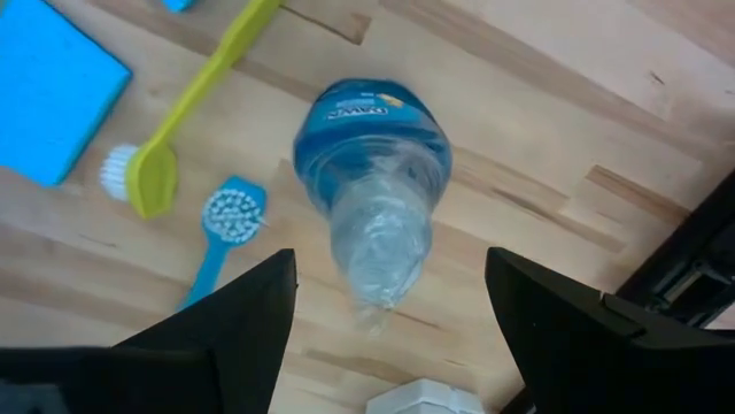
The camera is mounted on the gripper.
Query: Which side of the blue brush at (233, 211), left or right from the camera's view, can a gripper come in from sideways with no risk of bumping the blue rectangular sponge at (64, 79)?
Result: right
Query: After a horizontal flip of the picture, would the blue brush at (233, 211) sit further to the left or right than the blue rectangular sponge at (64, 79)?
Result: left
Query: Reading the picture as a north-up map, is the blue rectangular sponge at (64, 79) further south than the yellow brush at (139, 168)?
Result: no
